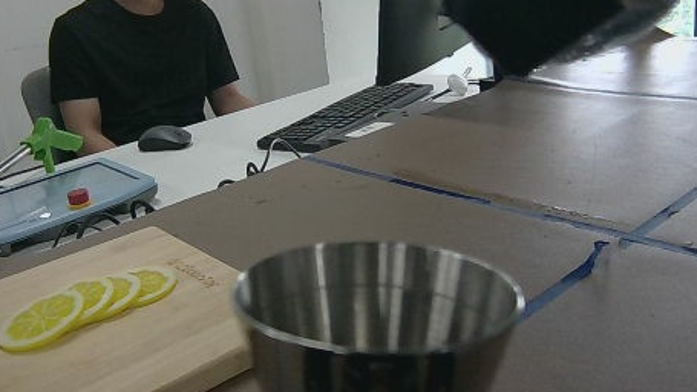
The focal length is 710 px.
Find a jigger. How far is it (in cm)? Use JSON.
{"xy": [377, 337], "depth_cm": 14.2}
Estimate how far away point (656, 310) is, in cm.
44.0
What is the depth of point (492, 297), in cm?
12.6
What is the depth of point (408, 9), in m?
1.019
